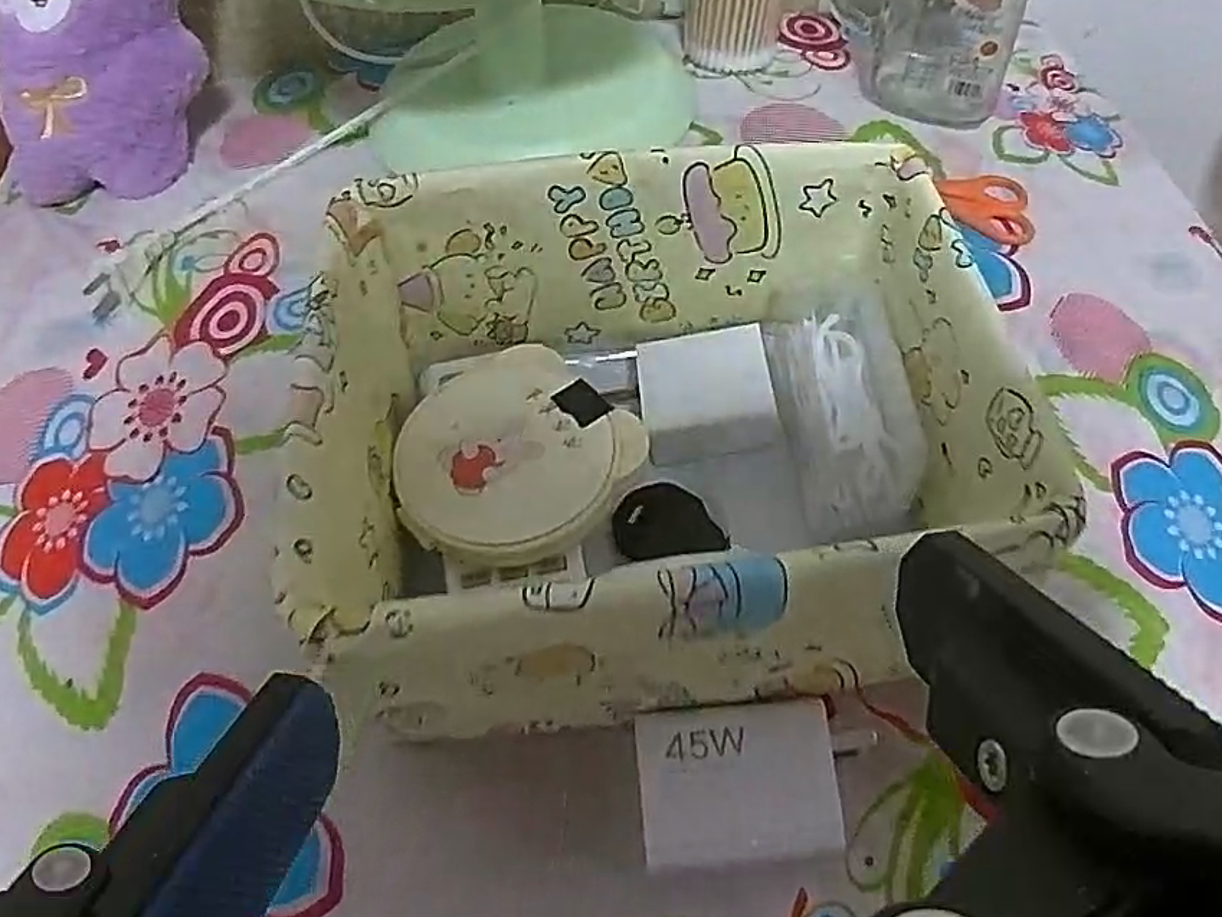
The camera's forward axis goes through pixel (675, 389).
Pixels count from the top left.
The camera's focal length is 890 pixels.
camera frame is x right, y down, z forward. where is the purple plush, in millimeters? -> (-299, -212, 324)
